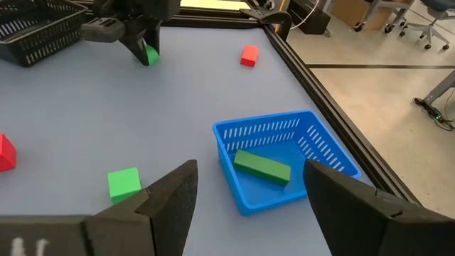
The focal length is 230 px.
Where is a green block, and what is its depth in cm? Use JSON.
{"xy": [267, 169], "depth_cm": 29.4}
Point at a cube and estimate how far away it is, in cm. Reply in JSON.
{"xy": [7, 148], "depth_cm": 24.6}
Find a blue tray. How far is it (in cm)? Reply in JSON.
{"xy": [286, 137], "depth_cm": 34.1}
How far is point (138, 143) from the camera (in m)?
0.301
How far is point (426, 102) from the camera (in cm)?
211.2
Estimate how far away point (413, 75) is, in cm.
250.9
